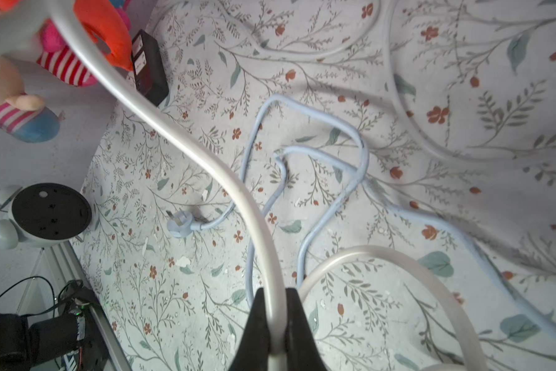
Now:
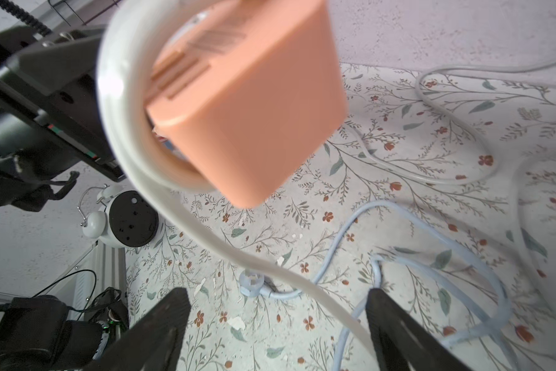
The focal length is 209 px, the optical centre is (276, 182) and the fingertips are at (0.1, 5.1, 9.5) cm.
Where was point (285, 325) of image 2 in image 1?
[220, 246]
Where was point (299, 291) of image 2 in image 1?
[225, 213]
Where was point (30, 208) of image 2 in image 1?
out of view
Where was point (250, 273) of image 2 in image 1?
[175, 217]
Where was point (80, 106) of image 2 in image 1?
out of view
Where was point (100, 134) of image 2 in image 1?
out of view
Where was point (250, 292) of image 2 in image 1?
[180, 233]
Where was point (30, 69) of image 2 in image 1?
out of view
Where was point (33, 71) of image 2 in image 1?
out of view
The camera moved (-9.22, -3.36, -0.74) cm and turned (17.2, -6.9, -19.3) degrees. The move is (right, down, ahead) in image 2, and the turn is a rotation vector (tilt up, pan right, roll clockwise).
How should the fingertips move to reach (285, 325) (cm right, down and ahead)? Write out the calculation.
In image 1: (220, 246)
Lens distortion: small
Corrected for the turn = (220, 246) rotated by (-17.2, 6.9, 19.3) degrees = (210, 297)
Shift in x = 210 - 285 = -75 px
Pixels from centre = 210 - 276 = -66 px
Depth = (focal length * move right - pixels from centre * move ahead) / shift = (209 * (-9.22) - (-66) * (-0.74)) / (-75) = (-1926.98 - 48.84) / (-75) = -1975.82 / (-75) = 26.3 cm
Right of the camera ≈ 1.1 cm
Down from the camera ≈ 16.7 cm
Offset = (right, down, depth) - fingertips = (1.1, 16.7, 26.3) - (0.1, 5.1, 9.5) = (1.0, 11.6, 16.8) cm
Is that point where the fingertips would close? no
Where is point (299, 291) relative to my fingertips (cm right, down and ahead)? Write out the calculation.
In image 1: (225, 213)
Lens distortion: small
Corrected for the turn = (225, 213) rotated by (-17.2, 6.9, 19.3) degrees = (229, 263)
Shift in x = 229 - 299 = -70 px
Pixels from centre = 229 - 276 = -47 px
Depth = (focal length * move right - pixels from centre * move ahead) / shift = (209 * (-9.22) - (-47) * (-0.74)) / (-70) = (-1926.98 - 34.78) / (-70) = -1961.76 / (-70) = 28.0 cm
Right of the camera ≈ 3.1 cm
Down from the camera ≈ 13.6 cm
Offset = (right, down, depth) - fingertips = (3.1, 13.6, 28.0) - (0.1, 5.1, 9.5) = (3.0, 8.5, 18.5) cm
Is that point where the fingertips would close? no
